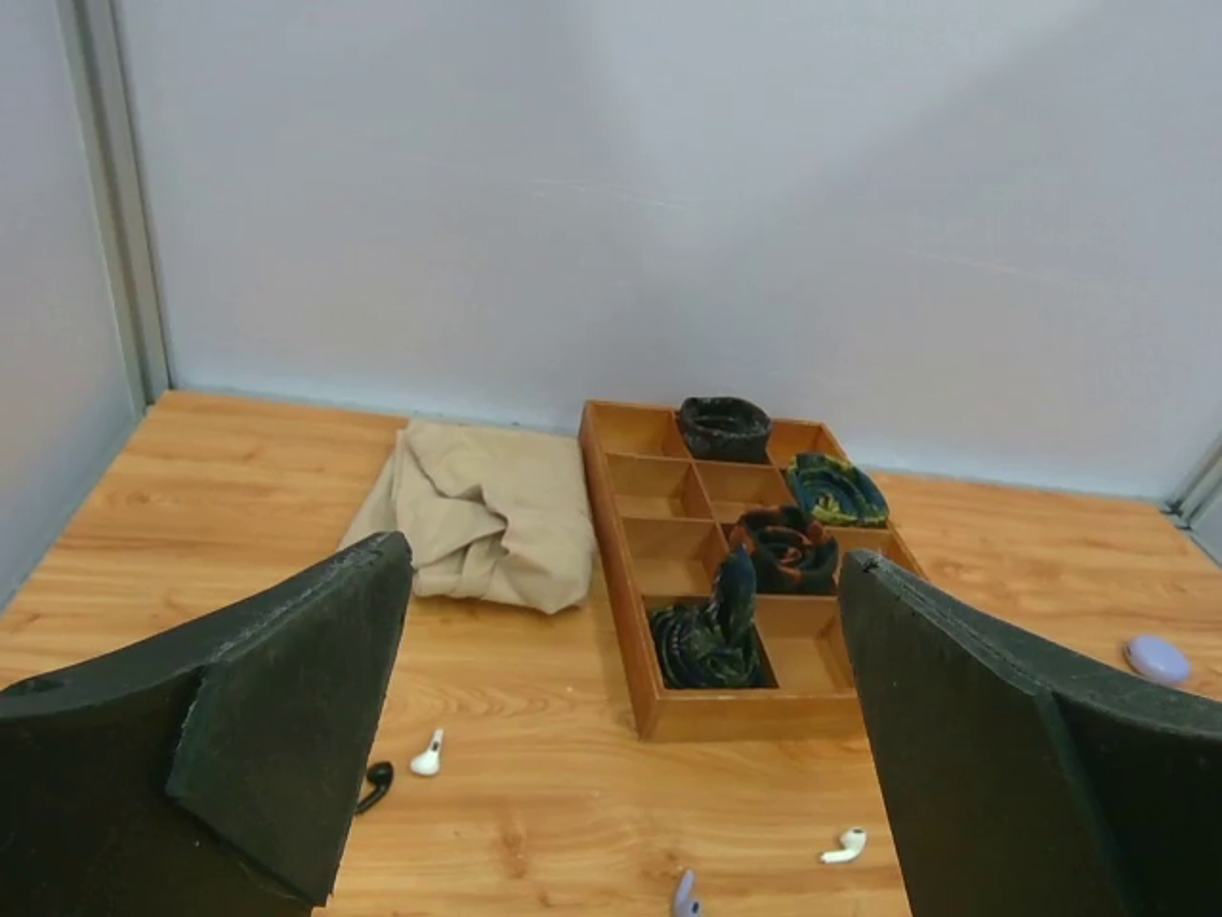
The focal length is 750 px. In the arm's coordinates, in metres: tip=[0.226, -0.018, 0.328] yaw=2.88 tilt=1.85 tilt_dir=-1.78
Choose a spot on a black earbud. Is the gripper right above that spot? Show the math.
Black earbud: pixel (384, 768)
Spot straight below the gripper: below the picture
Offset right in the picture ~ -0.078 m
Offset up in the picture ~ 0.145 m
Picture right, in the arm's axes = (cos(yaw), sin(yaw)) = (cos(2.88), sin(2.88)) = (-0.966, 0.259)
Picture up, in the arm's axes = (-sin(yaw), cos(yaw)) = (-0.259, -0.966)
Move = offset right * picture right + offset up * picture up = -0.078 * (-0.966, 0.259) + 0.145 * (-0.259, -0.966) = (0.038, -0.160) m
Goal = tip + move = (0.226, -0.018) + (0.038, -0.160) = (0.264, -0.178) m
Distance to move = sqrt(0.038**2 + (-0.160)**2) = 0.164 m
Lined up (within 0.02 m)? 0.164 >= 0.02, so no
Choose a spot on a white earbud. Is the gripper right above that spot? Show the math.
White earbud: pixel (854, 839)
Spot straight below the gripper: below the picture
Offset right in the picture ~ 0.208 m
Offset up in the picture ~ 0.139 m
Picture right, in the arm's axes = (cos(yaw), sin(yaw)) = (cos(2.88), sin(2.88)) = (-0.966, 0.259)
Picture up, in the arm's axes = (-sin(yaw), cos(yaw)) = (-0.259, -0.966)
Move = offset right * picture right + offset up * picture up = 0.208 * (-0.966, 0.259) + 0.139 * (-0.259, -0.966) = (-0.237, -0.080) m
Goal = tip + move = (0.226, -0.018) + (-0.237, -0.080) = (-0.011, -0.098) m
Distance to move = sqrt((-0.237)**2 + (-0.080)**2) = 0.250 m
Lined up (within 0.02 m)? 0.250 >= 0.02, so no
